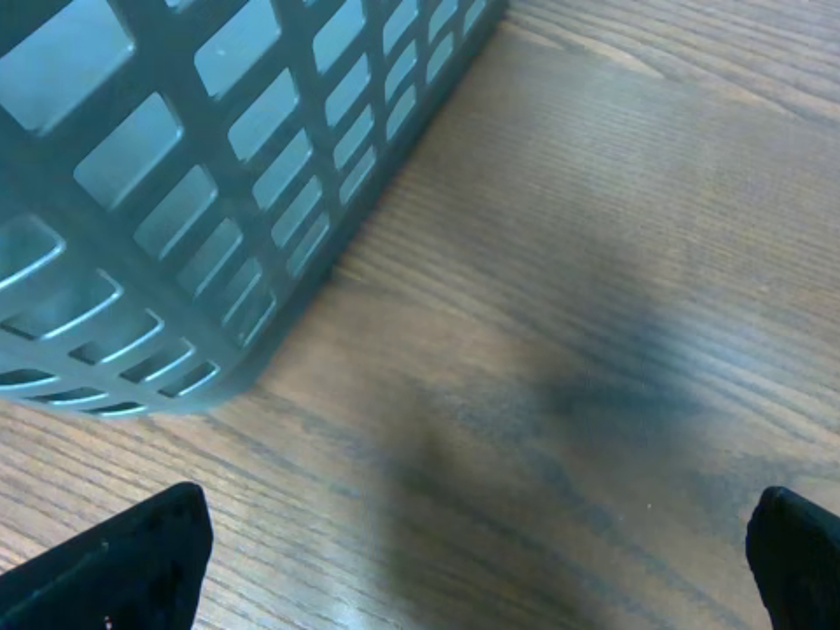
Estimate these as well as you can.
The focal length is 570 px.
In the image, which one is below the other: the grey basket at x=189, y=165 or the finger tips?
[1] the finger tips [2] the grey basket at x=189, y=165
1
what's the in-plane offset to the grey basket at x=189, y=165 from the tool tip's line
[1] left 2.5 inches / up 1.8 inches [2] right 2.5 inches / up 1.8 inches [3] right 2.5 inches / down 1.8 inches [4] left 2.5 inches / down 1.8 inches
1
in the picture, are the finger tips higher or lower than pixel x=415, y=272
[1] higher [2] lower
2
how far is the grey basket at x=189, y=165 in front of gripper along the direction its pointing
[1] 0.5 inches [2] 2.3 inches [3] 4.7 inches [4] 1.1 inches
2
